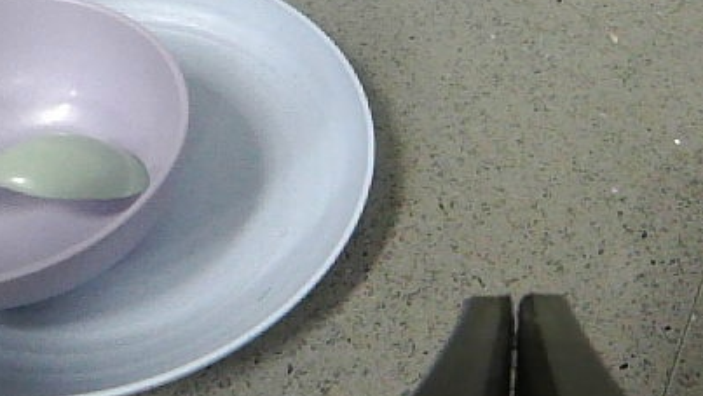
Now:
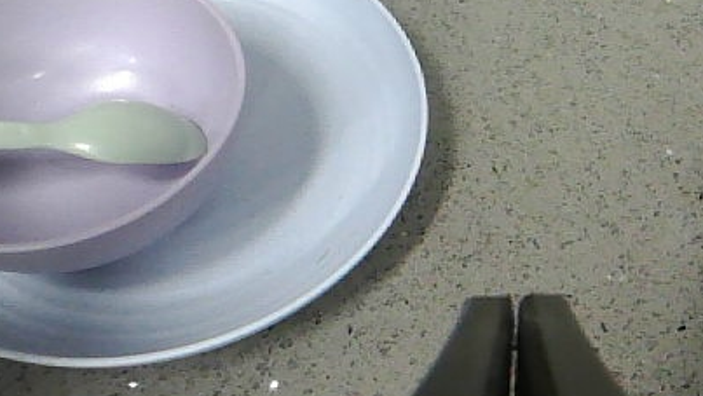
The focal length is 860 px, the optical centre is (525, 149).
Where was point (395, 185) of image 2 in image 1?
[339, 222]
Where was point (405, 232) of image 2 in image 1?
[349, 269]
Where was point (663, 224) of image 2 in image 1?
[607, 262]
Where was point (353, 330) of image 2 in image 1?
[293, 370]
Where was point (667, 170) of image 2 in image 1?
[611, 208]
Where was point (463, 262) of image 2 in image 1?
[407, 300]
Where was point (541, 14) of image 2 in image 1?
[490, 52]
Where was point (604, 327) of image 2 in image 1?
hidden
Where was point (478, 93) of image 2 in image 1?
[426, 129]
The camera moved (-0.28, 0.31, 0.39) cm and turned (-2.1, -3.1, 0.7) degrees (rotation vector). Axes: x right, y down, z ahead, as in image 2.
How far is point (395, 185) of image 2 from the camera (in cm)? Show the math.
Same point in image 1: (339, 222)
Lens distortion: small
Corrected for the turn = (339, 222) rotated by (2.1, 3.1, -0.7) degrees = (388, 192)
Shift in x = 388 - 395 = -7 px, too small to triangulate
Depth by eye: about 34.8 cm
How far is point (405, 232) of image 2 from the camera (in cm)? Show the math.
Same point in image 1: (349, 269)
Lens distortion: small
Corrected for the turn = (349, 269) rotated by (2.1, 3.1, -0.7) degrees = (399, 238)
Shift in x = 399 - 405 = -6 px, too small to triangulate
Depth by eye: about 35.4 cm
